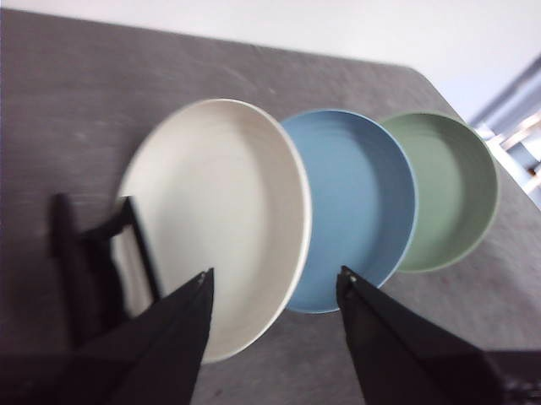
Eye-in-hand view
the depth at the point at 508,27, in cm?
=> 102.9 centimeters
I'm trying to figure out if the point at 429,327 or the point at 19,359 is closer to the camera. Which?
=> The point at 19,359
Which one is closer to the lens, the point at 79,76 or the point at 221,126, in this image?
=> The point at 221,126
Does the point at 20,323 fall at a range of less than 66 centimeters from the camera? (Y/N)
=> Y
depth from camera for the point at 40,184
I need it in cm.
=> 37.7 centimeters
